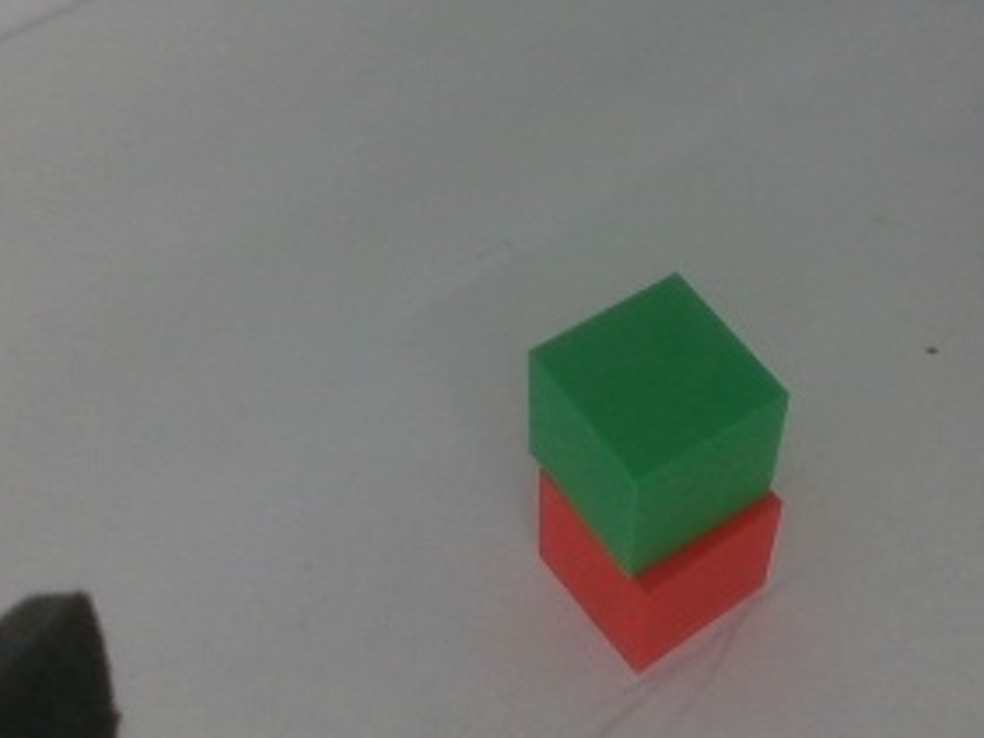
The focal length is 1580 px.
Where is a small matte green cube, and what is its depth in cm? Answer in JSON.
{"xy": [653, 396], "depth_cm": 40.7}
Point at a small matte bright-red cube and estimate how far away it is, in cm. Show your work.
Position in the image: (653, 606)
Edge pixels: (550, 568), (759, 587)
Apparent span = √((759 − 550)² + (587 − 568)²) = 210 px
Physical span ≈ 6.4 cm
Distance from the camera = focal length × physical span ÷ apparent span = 1580 × 6.4 ÷ 210 = 48.2 cm
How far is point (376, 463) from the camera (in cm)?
53.0
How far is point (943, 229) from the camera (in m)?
0.586
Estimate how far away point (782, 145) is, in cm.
61.4
